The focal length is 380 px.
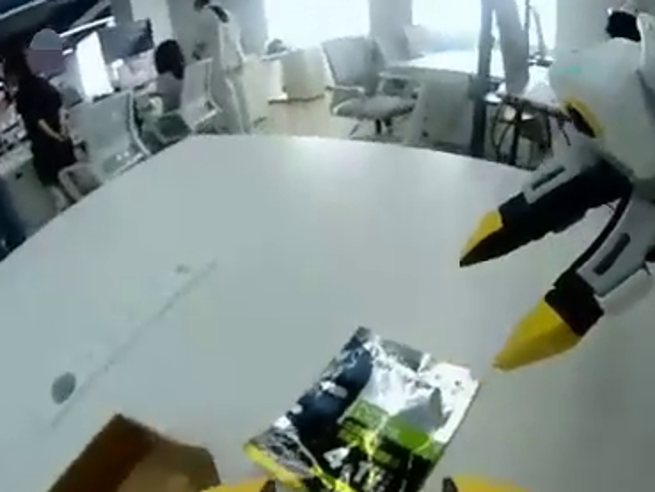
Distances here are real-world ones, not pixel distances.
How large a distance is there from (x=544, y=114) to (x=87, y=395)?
88.8 centimetres

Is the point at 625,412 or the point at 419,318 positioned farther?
the point at 419,318

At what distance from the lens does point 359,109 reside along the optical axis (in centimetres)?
246.8

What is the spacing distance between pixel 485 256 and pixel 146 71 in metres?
3.688

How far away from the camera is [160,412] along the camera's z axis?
0.934ft

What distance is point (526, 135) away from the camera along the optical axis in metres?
1.977

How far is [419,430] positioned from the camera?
24.3 centimetres

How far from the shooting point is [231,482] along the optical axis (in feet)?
0.746

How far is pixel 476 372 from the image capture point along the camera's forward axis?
0.282 m

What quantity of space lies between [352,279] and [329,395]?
0.148 meters

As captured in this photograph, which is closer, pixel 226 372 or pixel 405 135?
pixel 226 372

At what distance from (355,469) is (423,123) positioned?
96.32 inches

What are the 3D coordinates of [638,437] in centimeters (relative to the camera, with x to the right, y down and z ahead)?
(25.2, 14.3, 19.5)

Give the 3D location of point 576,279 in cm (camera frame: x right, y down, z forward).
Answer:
(12.6, 1.2, 16.1)

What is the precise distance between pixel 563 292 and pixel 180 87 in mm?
2961

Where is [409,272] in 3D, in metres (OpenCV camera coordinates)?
(0.088, 0.028, 0.400)

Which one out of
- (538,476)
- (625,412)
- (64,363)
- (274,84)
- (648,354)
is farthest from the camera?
(274,84)

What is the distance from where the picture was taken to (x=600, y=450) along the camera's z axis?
0.648 feet

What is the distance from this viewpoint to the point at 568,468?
0.637ft

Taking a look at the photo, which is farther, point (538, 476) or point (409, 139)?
point (409, 139)

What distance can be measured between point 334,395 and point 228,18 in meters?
3.664

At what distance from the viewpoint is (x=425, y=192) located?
0.556m

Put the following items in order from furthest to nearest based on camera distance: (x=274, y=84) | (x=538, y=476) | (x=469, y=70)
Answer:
(x=274, y=84) → (x=469, y=70) → (x=538, y=476)
